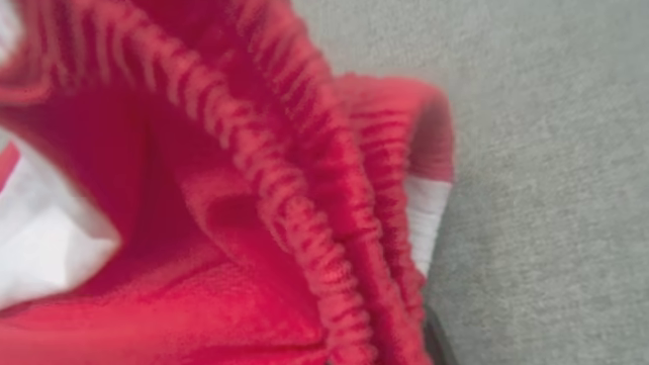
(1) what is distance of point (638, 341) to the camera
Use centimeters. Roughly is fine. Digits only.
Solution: 8
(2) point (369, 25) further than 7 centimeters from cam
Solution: yes
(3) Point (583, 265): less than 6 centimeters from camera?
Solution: no
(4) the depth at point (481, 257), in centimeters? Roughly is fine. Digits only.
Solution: 10
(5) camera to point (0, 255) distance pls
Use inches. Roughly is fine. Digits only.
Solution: 6
